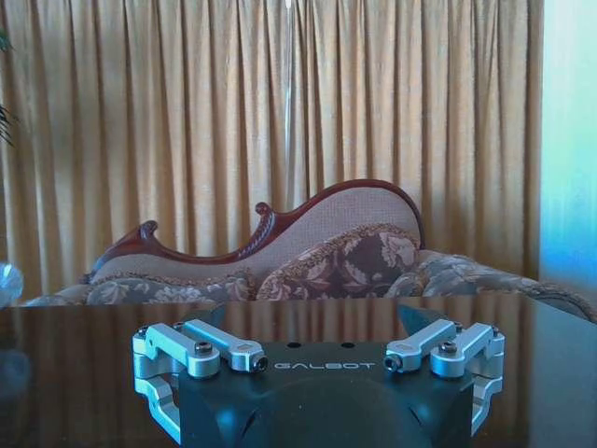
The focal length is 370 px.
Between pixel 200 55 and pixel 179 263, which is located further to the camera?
pixel 200 55

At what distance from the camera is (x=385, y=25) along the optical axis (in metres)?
2.34

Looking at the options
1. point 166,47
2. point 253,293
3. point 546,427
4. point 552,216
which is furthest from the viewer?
point 166,47

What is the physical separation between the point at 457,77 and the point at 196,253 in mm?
2059

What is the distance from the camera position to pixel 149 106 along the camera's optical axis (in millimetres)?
2279

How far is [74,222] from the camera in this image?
231.8 centimetres

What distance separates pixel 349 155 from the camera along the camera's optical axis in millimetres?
2392

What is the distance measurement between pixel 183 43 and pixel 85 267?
61.43 inches

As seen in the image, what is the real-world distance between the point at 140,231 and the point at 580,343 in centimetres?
175.5

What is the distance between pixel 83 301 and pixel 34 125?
1399mm

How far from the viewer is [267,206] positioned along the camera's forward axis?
1.83 m

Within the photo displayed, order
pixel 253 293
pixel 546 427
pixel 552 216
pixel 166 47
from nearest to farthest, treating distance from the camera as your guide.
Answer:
1. pixel 546 427
2. pixel 253 293
3. pixel 552 216
4. pixel 166 47

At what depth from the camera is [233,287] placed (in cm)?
159.6

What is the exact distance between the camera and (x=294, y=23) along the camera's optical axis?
228.4cm

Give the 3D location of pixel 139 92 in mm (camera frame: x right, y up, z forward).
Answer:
(-973, 836, 2271)

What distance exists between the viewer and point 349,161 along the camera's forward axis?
2.40 meters

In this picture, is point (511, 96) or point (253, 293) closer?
point (253, 293)

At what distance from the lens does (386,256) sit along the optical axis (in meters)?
1.55

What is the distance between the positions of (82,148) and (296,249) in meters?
1.56

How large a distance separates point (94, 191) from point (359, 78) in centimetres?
184.6

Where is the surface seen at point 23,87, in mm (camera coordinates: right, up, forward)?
(-1670, 857, 2227)

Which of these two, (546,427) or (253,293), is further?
(253,293)

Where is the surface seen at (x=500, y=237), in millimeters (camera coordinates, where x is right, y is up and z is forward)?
(1388, -76, 2452)
